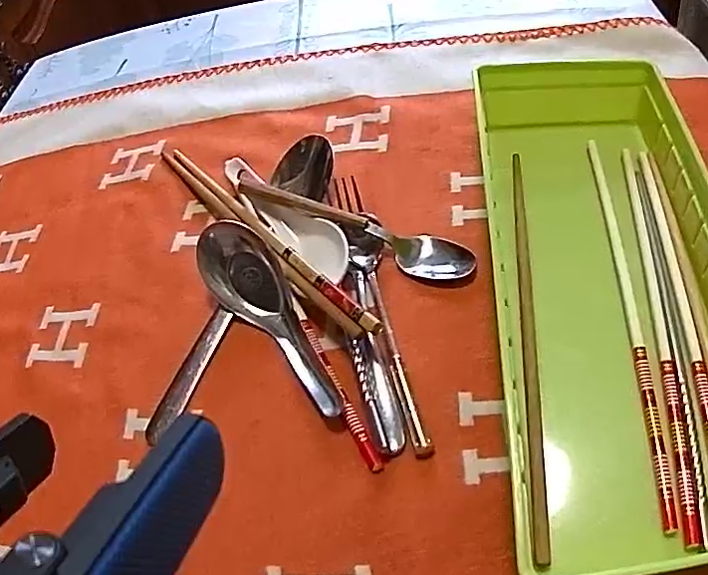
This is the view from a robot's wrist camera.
> Where along the depth axis is the spot at pixel (81,385), counting from the camera (mm)?
about 326 millimetres
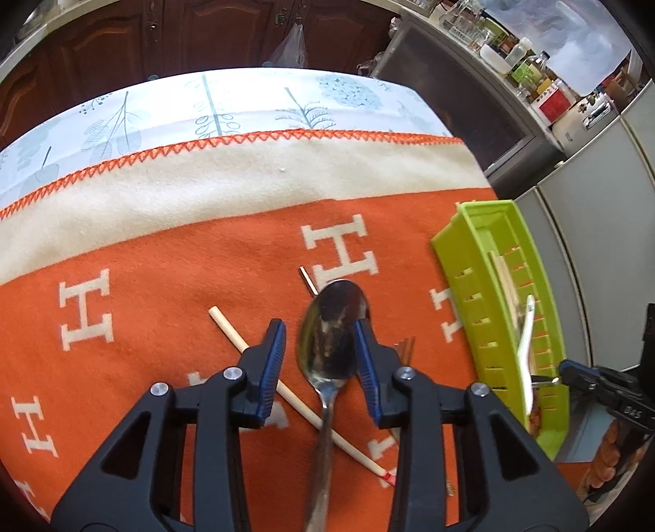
> Where along the depth axis is the spot at pixel (167,179), counting from the camera (mm)?
about 144 millimetres
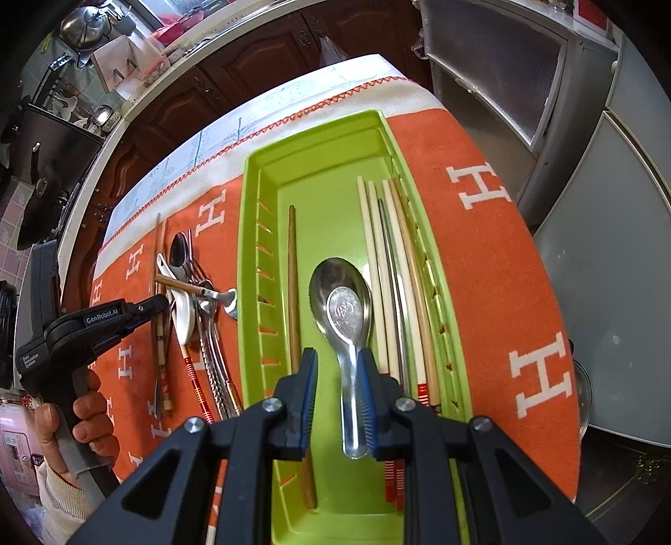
> Where along the depth axis is the spot at pixel (440,343), counting from the camera (mm)?
about 139 millimetres
